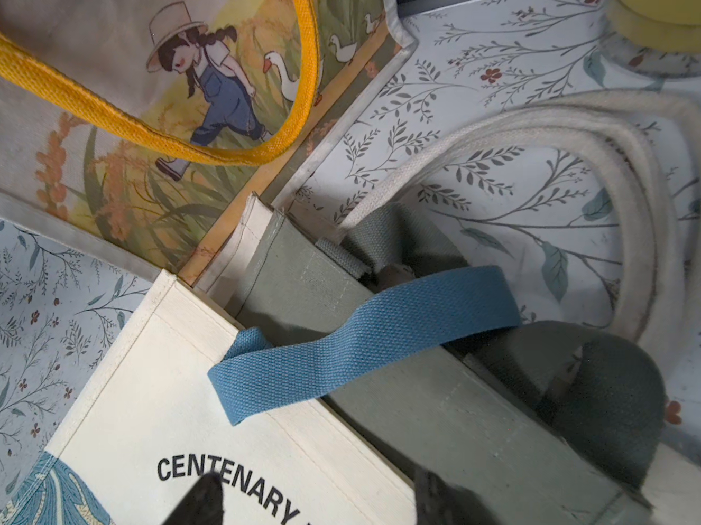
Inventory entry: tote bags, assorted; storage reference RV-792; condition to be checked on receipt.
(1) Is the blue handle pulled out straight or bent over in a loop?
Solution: Bent over in a loop.
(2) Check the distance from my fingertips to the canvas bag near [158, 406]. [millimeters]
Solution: The canvas bag near [158, 406] is 195 millimetres away.
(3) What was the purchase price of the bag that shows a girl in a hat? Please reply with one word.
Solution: Unknown
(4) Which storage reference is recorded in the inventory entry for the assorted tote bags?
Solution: The recorded storage reference is RV-792.
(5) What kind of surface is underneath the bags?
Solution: The bags are lying on a pale surface printed with leaves and small flowers.
